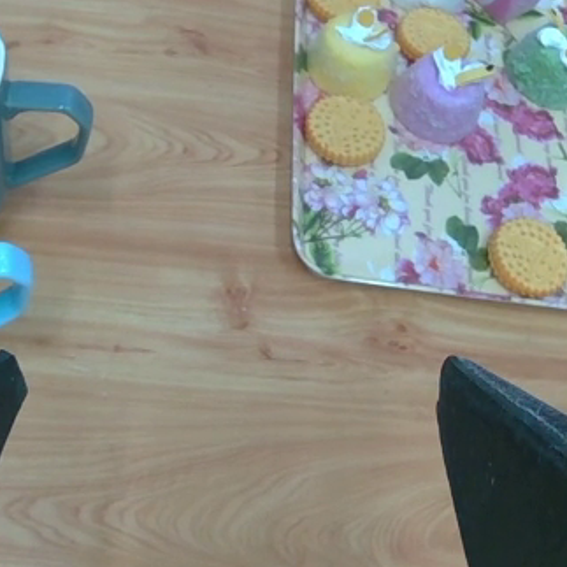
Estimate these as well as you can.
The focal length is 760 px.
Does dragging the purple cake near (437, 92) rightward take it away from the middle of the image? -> yes
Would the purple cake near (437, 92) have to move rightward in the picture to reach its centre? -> no
